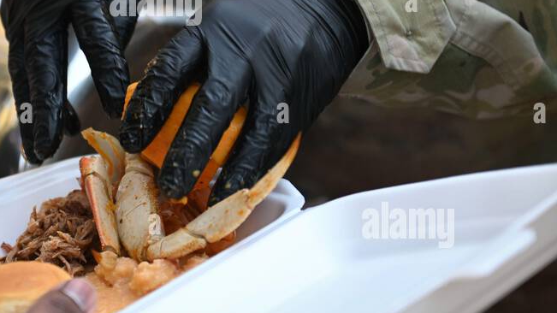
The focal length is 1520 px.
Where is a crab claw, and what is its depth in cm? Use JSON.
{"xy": [221, 215], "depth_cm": 84.4}
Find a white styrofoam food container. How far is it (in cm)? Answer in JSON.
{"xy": [263, 274], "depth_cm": 80.7}
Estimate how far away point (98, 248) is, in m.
0.871
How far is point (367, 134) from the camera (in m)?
1.299
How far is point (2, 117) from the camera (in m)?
1.010
